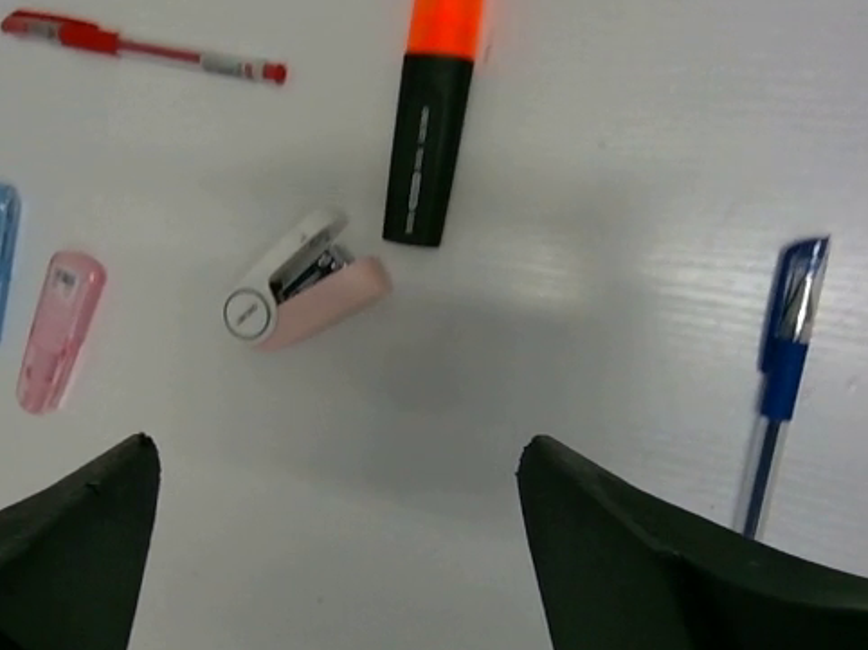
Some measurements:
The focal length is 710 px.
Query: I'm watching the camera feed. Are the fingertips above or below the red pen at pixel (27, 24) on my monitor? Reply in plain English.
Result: In the photo, the fingertips are below the red pen at pixel (27, 24).
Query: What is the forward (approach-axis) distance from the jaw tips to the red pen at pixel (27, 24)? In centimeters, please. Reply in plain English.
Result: Moving straight along its axis, the tool tip reaches the level of the red pen at pixel (27, 24) after 25.5 cm.
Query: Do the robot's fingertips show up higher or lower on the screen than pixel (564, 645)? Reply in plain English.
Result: In the shot, the robot's fingertips appear higher than pixel (564, 645).
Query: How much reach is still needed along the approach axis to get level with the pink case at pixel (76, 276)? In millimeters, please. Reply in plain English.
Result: In the gripper's forward direction, the gap from the tips to the pink case at pixel (76, 276) measures 163 mm.
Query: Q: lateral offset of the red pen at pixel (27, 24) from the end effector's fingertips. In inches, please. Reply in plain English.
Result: The horizontal offset in the image from the tool tip to the red pen at pixel (27, 24) is 5.9 in left.
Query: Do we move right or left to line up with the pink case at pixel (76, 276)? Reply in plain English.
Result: To grasp the pink case at pixel (76, 276), the jaws have to slide left.
